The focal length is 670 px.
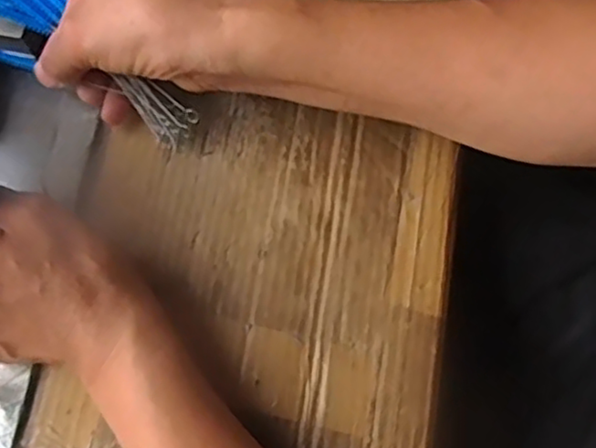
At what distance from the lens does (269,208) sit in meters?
0.389

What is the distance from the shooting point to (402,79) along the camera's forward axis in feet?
1.068

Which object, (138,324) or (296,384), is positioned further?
(296,384)

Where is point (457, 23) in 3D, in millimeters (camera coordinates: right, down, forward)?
(75, -94, 321)

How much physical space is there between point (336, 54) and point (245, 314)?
0.146 meters

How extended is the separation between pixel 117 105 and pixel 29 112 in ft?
0.182

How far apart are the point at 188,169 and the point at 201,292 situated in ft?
0.246

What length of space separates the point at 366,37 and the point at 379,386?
181mm

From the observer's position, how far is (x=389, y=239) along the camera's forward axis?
1.267 feet

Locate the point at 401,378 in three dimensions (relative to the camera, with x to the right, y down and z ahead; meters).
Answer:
(0.056, 0.084, 0.362)

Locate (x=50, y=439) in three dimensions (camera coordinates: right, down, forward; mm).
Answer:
(-130, 113, 347)

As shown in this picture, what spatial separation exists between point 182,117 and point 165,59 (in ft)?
0.217

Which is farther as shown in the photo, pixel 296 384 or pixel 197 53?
pixel 296 384

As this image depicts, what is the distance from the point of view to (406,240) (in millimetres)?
386

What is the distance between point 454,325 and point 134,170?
23.4 cm

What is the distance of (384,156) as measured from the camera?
402mm

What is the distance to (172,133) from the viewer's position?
38.3 cm

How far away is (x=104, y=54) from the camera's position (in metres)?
0.326

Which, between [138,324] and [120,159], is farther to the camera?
[120,159]

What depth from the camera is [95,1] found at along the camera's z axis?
32.4 centimetres

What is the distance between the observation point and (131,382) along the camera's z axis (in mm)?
306
